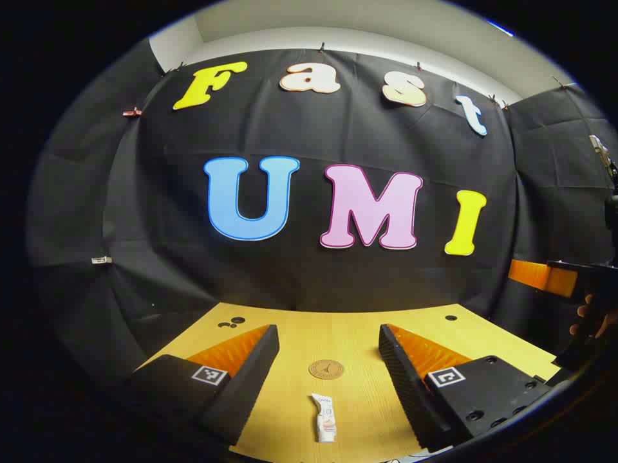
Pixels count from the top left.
I want to know how far the surface at (314, 125) is from the surface at (282, 323). Tell me briefly.
The surface at (314, 125) and the surface at (282, 323) are 79.7 centimetres apart.
I want to know how far the surface at (373, 343) is from the surface at (438, 146). Tell me briefly.
The surface at (373, 343) and the surface at (438, 146) are 84.8 centimetres apart.
I want to know how far the surface at (414, 248) is from the surface at (236, 101). Tell me briefly.
The surface at (414, 248) and the surface at (236, 101) are 95.4 centimetres apart.
the depth at the surface at (243, 146)? Tell me briefly.
In camera coordinates, the surface at (243, 146) has a depth of 64.7 centimetres.
